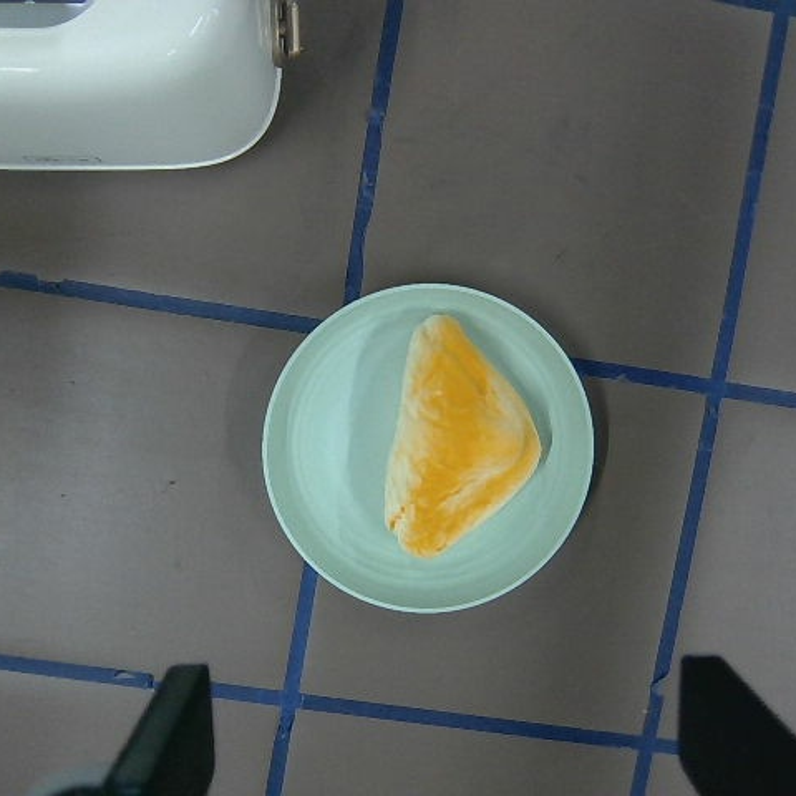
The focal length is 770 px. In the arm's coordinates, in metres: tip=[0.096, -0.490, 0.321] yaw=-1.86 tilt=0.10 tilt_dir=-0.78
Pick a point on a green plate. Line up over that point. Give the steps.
Green plate: at (332, 450)
Spot straight below the gripper: (380, 480)
Offset right in the picture ≈ -0.030 m
Offset up in the picture ≈ 0.020 m
Picture right, in the arm's axes = (cos(yaw), sin(yaw)) = (cos(-1.86), sin(-1.86)) = (-0.285, -0.958)
Picture up, in the arm's axes = (-sin(yaw), cos(yaw)) = (0.958, -0.285)
Move = offset right × picture right + offset up × picture up = -0.030 × (-0.285, -0.958) + 0.020 × (0.958, -0.285) = (0.028, 0.023) m
New position = tip + move = (0.096, -0.490) + (0.028, 0.023) = (0.124, -0.467) m
Distance to move = √(0.028² + 0.023²) = 0.036 m
Lined up before the move (within 0.02 m)? 0.036 ≥ 0.02, so no
